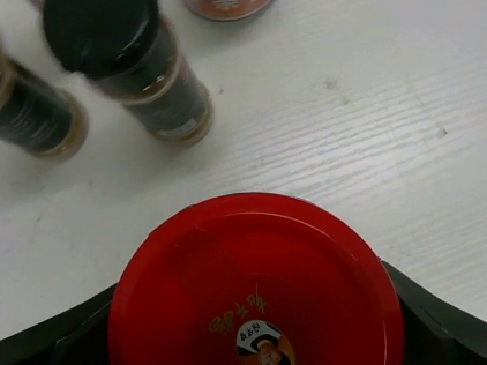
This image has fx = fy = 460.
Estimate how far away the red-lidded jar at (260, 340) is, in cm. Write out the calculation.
Actual span ≈ 6.1 cm
Opposite edges: (110, 340), (403, 340)
Span in pixels = 403 − 110 = 293 px
Distance = focal length × actual span ÷ span in pixels = 460 × 6.1 ÷ 293 = 9.6 cm
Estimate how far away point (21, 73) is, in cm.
19.7
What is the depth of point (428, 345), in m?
0.091
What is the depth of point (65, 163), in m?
0.251
